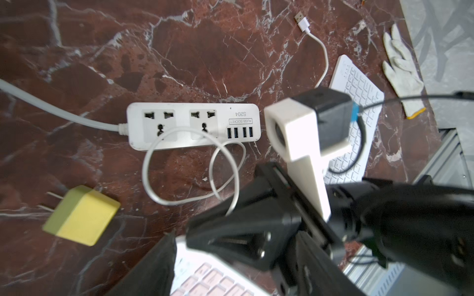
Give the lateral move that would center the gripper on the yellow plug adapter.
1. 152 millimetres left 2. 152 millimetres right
1
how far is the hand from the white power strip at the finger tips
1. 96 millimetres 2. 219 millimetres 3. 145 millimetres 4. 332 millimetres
3
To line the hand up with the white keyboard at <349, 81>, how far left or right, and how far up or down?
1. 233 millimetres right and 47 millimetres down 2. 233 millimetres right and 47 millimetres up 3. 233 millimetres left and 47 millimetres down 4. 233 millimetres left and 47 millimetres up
2
